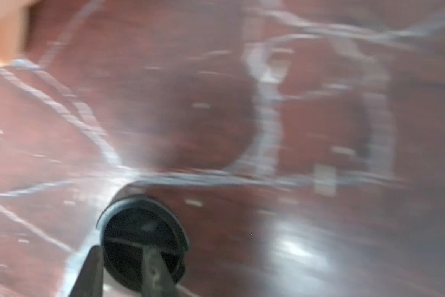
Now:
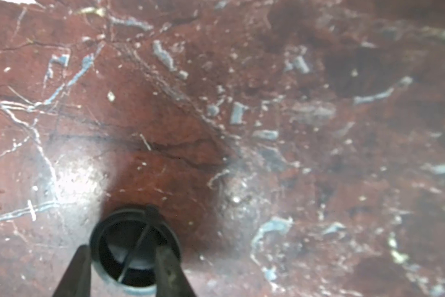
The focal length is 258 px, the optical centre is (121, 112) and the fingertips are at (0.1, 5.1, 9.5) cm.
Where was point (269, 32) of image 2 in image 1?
out of view
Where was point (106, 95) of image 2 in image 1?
out of view
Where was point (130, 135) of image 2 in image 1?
out of view
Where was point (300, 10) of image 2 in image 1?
out of view
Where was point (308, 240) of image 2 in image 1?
out of view
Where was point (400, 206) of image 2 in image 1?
out of view
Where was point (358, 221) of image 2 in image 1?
out of view
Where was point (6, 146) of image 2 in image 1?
[320, 87]
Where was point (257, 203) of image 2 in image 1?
out of view
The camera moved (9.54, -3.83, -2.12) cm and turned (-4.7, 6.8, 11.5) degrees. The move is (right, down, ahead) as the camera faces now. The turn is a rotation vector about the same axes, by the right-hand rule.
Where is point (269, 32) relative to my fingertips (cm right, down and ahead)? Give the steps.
Same point in image 1: out of view, so can't triangulate
Estimated depth ~ 8.2 cm
Right of the camera = (x - centre x) * depth / focal length = (269 - 121) * 8.2 / 258 = 4.7 cm
Down from the camera = (y - centre y) * depth / focal length = (32 - 112) * 8.2 / 258 = -2.5 cm
Offset = (right, down, depth) - fingertips = (4.7, -2.5, 8.2) - (0.1, 5.1, 9.5) = (4.6, -7.6, -1.3) cm
Between the fingers? no
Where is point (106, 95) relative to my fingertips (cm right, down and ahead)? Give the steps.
Same point in image 1: out of view, so can't triangulate
Estimated depth ~ 9.5 cm
Right of the camera = (x - centre x) * depth / focal length = (106 - 121) * 9.5 / 258 = -0.6 cm
Down from the camera = (y - centre y) * depth / focal length = (95 - 112) * 9.5 / 258 = -0.6 cm
Offset = (right, down, depth) - fingertips = (-0.6, -0.6, 9.5) - (0.1, 5.1, 9.5) = (-0.7, -5.7, 0.0) cm
Between the fingers? no
